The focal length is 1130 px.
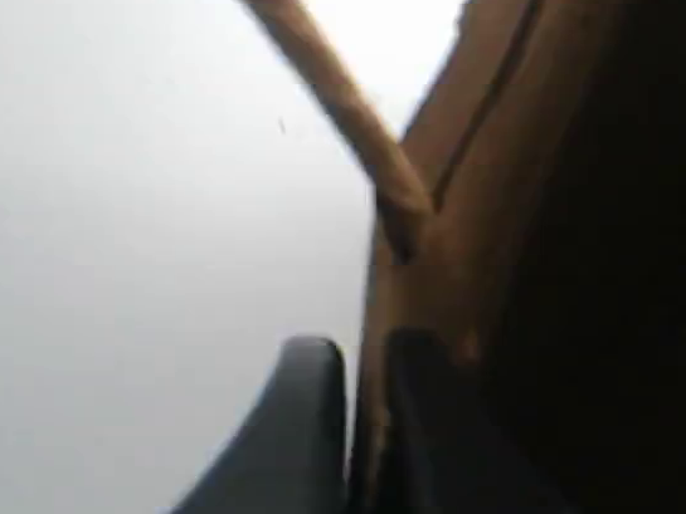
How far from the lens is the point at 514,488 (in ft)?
0.287

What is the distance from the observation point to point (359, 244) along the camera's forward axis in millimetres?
367

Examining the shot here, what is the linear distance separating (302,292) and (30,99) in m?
0.101

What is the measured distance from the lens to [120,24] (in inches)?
13.65

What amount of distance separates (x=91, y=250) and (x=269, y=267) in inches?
2.17

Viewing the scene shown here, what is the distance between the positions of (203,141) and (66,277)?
6.0cm

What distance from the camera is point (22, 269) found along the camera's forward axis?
0.324 meters

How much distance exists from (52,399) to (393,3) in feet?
0.570

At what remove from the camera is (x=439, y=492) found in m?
0.086

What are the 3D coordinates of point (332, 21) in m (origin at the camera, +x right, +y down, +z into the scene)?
(-0.003, -0.079, 0.376)

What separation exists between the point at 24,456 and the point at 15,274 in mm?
50

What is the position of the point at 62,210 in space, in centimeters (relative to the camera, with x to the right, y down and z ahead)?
(-8.2, -1.4, 33.1)

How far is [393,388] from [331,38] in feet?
0.932

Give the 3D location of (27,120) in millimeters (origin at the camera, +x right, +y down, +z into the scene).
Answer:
(-93, -40, 331)

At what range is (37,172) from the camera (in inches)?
12.98

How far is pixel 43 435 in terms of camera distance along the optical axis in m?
0.320

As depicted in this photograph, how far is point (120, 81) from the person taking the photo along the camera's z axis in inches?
13.54

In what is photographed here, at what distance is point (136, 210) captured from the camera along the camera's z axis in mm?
340
